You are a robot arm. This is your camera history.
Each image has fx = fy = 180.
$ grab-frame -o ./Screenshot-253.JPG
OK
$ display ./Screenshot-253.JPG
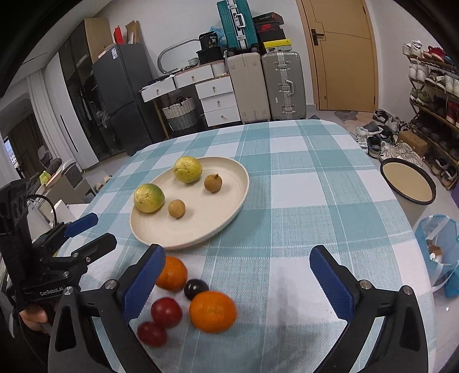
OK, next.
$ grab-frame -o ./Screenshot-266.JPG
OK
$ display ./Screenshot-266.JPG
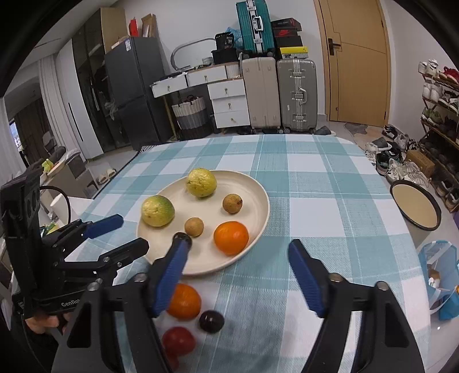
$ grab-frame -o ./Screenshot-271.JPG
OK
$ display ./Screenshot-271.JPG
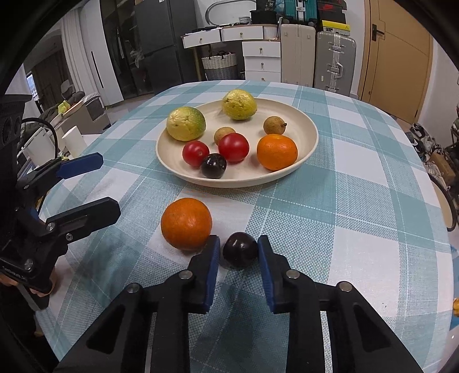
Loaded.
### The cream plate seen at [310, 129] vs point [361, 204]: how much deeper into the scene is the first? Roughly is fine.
5 centimeters.

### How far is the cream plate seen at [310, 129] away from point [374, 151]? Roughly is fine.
12 centimeters.

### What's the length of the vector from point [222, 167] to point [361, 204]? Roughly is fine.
15 centimeters.

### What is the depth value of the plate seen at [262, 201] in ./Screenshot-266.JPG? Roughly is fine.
26 centimeters.

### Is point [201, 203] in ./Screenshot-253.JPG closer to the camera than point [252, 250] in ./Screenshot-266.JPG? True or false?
False.

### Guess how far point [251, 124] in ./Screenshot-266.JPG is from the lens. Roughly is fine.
174 centimeters.

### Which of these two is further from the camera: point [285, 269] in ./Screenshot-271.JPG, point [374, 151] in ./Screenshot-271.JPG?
Point [374, 151] in ./Screenshot-271.JPG.

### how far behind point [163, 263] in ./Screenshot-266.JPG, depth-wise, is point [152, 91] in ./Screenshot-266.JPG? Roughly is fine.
149 centimeters.

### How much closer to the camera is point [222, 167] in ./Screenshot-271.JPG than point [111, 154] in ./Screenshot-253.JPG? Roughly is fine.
228 centimeters.

